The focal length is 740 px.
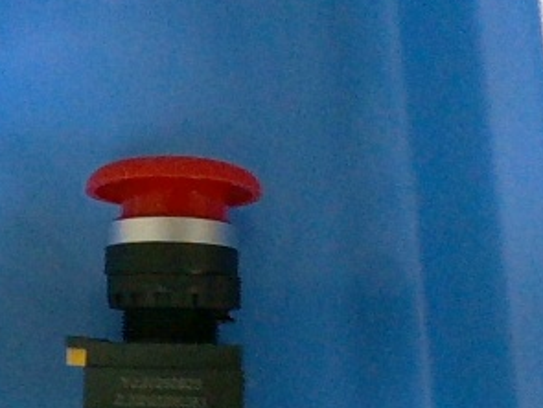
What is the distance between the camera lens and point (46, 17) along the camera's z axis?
19.4 cm

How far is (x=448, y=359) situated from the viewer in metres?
0.170

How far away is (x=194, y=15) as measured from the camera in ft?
0.641

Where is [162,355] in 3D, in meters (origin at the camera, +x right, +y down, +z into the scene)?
(-0.021, 0.030, 0.142)

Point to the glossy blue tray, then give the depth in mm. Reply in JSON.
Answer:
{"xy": [422, 133], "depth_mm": 186}

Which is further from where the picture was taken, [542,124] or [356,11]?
[356,11]

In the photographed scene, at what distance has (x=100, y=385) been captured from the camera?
13.9 centimetres

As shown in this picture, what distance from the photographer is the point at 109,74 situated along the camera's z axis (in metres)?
0.190

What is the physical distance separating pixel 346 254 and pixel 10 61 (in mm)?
99

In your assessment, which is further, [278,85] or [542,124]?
[278,85]

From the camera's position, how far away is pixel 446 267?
17.3 centimetres

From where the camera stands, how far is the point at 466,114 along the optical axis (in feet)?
0.565

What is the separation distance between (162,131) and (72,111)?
0.024m

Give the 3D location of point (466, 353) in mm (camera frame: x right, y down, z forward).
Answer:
(43, 33, 164)

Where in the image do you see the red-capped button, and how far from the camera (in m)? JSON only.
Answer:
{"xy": [166, 362], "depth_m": 0.141}

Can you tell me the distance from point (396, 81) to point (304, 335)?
0.225 feet

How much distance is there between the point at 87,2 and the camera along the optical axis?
0.195 meters

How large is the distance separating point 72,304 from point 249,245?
45 millimetres
